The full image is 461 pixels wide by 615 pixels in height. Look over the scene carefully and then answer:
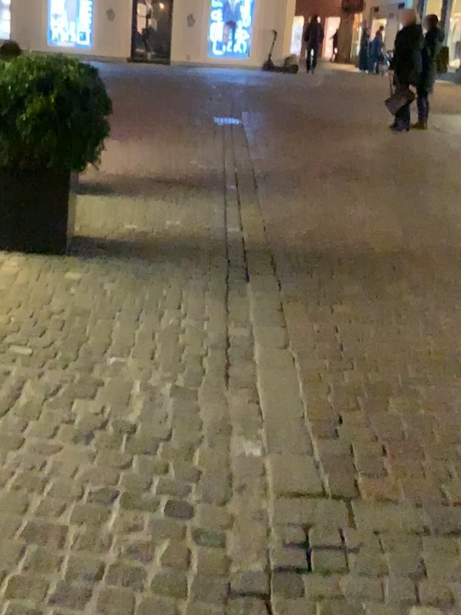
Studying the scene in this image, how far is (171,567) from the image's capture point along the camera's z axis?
2.21 metres

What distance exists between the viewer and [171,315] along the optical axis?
13.1 ft

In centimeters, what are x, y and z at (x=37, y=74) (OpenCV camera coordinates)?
(-99, -119, 433)

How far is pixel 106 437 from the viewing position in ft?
9.13

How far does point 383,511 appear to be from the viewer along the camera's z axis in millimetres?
2547

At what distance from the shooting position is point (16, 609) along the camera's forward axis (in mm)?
1973

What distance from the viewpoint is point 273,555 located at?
2.31 metres

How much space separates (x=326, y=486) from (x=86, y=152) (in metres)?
2.63

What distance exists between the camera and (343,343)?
380 centimetres

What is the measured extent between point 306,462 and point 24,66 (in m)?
2.65

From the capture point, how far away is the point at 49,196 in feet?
14.9

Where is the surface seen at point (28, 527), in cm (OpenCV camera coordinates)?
(-51, 56, 226)

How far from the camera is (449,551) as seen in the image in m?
2.37

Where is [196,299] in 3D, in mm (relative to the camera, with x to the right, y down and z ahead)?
(-167, -43, 4234)
